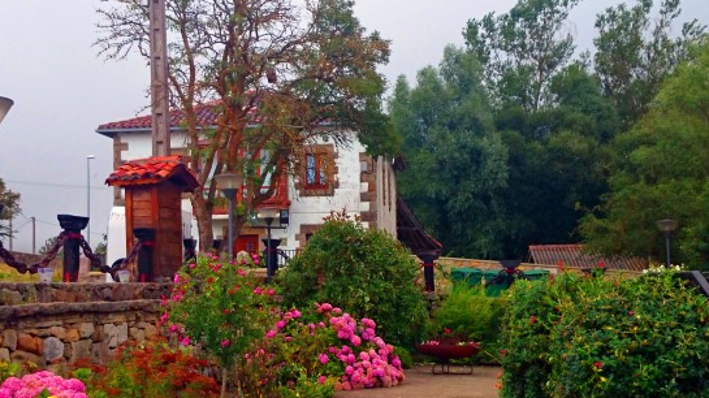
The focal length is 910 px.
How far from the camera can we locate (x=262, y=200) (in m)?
26.2

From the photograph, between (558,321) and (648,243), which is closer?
(558,321)

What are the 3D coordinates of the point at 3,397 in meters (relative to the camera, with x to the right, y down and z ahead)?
(-2.25, 1.27, 5.73)

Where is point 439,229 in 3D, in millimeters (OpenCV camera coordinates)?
(4111, 1495, 44671)

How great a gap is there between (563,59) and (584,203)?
1124 centimetres

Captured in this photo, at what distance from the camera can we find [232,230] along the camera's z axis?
15044 mm

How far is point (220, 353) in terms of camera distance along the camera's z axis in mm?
9117

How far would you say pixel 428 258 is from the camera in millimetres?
19383

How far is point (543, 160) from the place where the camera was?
4486 cm

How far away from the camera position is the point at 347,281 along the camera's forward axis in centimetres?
1417

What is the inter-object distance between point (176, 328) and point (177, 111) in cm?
1726

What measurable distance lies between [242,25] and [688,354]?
19.1m

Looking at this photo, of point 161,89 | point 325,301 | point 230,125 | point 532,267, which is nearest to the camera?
point 325,301

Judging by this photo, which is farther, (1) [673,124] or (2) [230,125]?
(1) [673,124]

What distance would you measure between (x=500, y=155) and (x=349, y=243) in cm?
2939

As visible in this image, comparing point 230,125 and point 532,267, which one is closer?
point 230,125

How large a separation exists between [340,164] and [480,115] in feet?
44.2

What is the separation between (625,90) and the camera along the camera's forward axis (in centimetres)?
5106

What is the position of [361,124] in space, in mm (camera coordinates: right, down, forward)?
(181, -2207, 26959)

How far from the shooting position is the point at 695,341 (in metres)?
5.41

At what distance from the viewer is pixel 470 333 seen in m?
15.9

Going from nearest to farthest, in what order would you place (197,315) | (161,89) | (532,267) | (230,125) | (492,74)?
1. (197,315)
2. (161,89)
3. (230,125)
4. (532,267)
5. (492,74)

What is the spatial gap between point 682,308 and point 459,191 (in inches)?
1477
